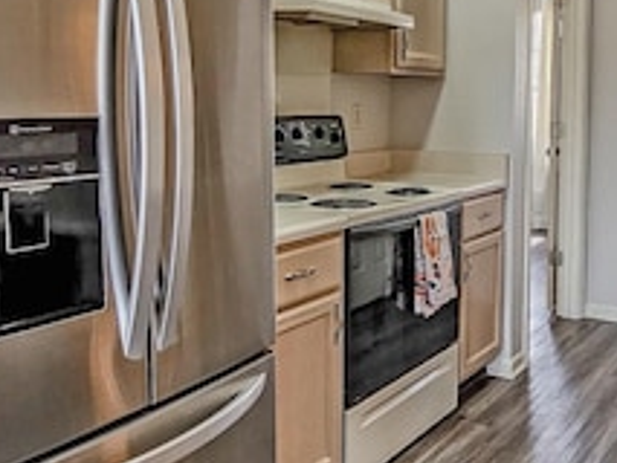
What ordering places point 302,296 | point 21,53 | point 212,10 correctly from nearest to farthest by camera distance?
point 21,53 → point 212,10 → point 302,296

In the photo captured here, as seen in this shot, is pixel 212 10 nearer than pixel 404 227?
Yes

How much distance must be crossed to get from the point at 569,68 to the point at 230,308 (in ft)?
9.93

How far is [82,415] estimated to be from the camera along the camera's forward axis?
143 centimetres

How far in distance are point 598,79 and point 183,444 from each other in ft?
10.8

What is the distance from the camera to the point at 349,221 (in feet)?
7.87

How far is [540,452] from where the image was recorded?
112 inches

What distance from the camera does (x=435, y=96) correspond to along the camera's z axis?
3.49 metres

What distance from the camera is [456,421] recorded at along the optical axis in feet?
10.2

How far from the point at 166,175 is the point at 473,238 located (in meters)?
1.91

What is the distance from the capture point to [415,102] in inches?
140

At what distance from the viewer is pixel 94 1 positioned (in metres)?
1.34

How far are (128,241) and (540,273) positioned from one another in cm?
441

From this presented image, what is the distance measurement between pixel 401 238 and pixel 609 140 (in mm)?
2010

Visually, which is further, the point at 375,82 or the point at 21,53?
the point at 375,82

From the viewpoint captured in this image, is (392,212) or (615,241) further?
(615,241)

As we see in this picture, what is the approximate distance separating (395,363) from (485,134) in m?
1.14

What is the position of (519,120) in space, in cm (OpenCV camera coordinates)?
(89, -47, 335)

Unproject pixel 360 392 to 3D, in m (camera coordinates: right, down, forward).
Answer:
(0.17, 0.49, 2.58)

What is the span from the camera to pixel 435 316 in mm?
2921

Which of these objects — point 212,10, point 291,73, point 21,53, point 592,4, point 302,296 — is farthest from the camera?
point 592,4

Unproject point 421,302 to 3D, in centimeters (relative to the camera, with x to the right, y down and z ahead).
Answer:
(39, 24, 280)

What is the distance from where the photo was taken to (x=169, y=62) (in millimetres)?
1428
